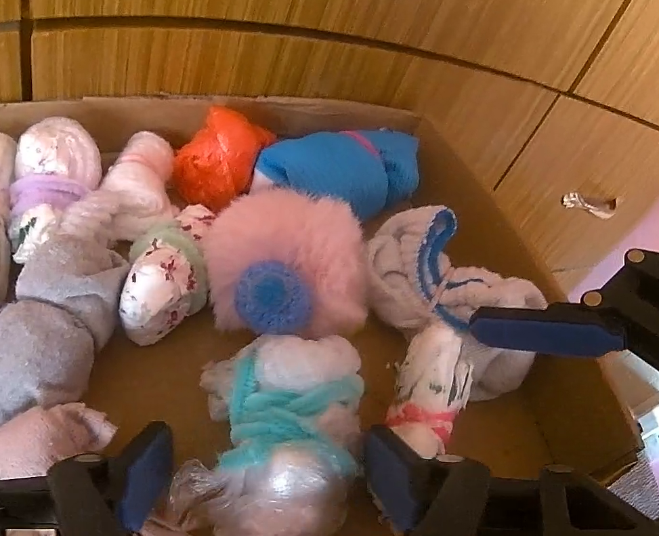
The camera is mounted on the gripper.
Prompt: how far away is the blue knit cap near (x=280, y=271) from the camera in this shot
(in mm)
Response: I'd estimate 166 mm.

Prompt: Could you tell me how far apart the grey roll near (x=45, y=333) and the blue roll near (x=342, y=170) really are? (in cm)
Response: Around 14.6 cm.

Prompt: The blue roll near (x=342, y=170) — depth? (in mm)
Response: The depth is 230 mm.

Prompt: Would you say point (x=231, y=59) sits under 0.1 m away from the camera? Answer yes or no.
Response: No.

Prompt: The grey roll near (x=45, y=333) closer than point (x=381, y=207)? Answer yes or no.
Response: Yes.

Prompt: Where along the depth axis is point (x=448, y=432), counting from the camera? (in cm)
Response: Looks like 16.4 cm.

